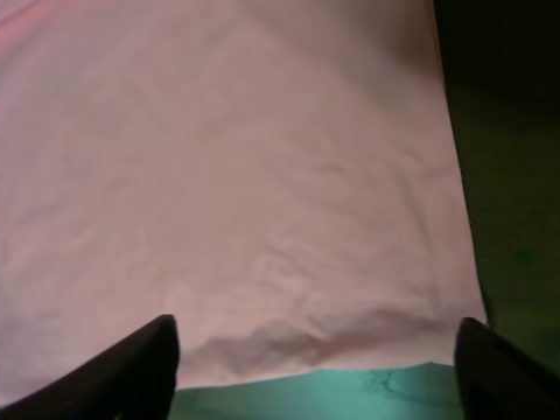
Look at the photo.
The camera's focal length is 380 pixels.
Need depth of the garment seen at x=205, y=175 from the camera. Give it in inches. Answer in a sentence. I'd say 9.4 inches.
quick check: the garment left or right of the tool tip
Tell me briefly. My answer: left.
